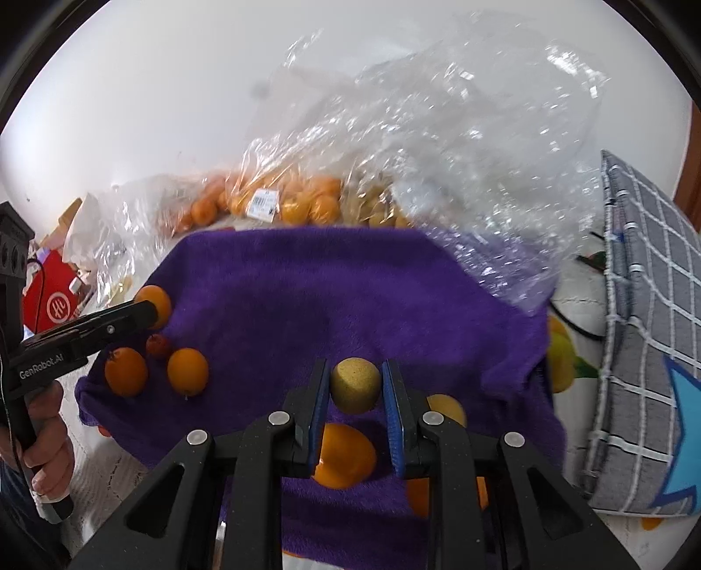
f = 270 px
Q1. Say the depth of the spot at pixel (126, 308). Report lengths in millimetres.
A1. The distance between the lens and the spot at pixel (126, 308) is 127 mm.

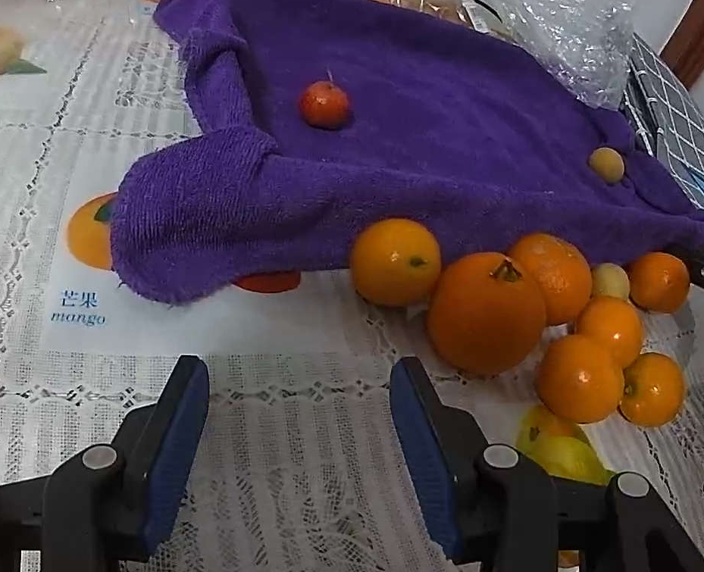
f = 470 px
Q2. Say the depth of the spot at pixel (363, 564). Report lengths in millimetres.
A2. The distance between the lens and the spot at pixel (363, 564) is 108 mm.

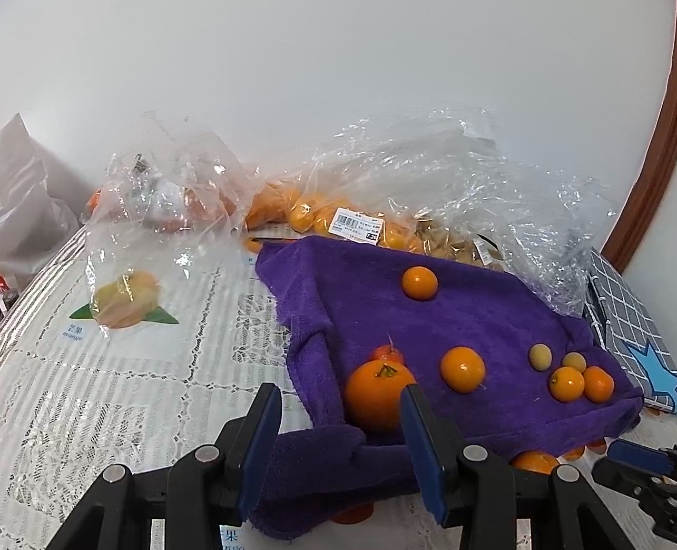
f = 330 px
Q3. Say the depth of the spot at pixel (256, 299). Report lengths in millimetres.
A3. The distance between the lens and the spot at pixel (256, 299) is 254 mm.

